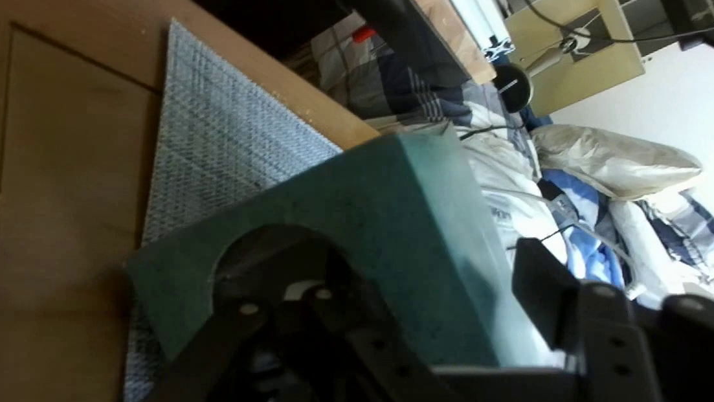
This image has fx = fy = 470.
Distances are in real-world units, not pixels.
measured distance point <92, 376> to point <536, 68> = 52 inches
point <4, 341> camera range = 6 inches
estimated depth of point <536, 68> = 50 inches
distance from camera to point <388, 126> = 37 inches
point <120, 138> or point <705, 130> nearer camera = point <120, 138>
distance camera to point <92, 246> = 7 inches
